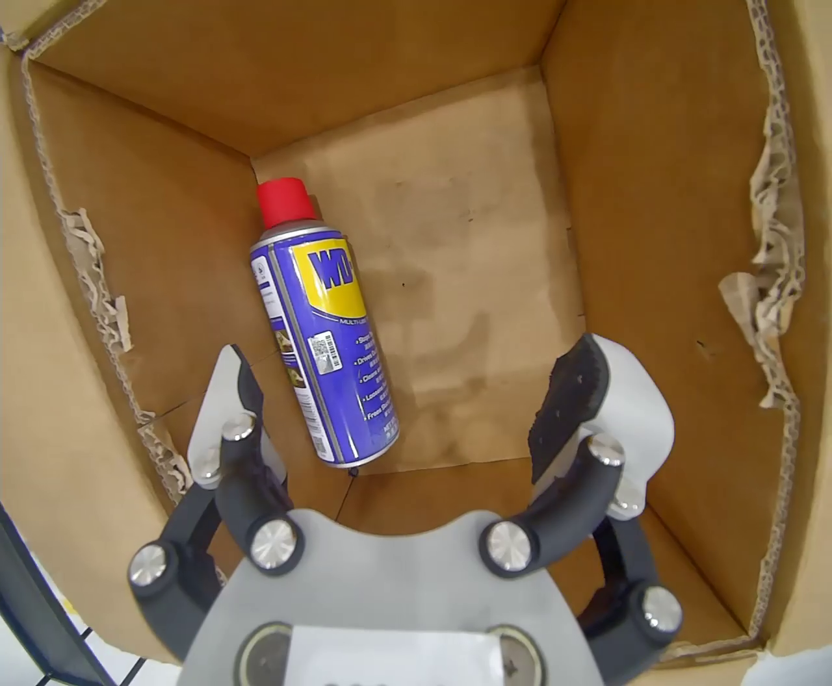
- the spray can length estimate: 7.7 inches
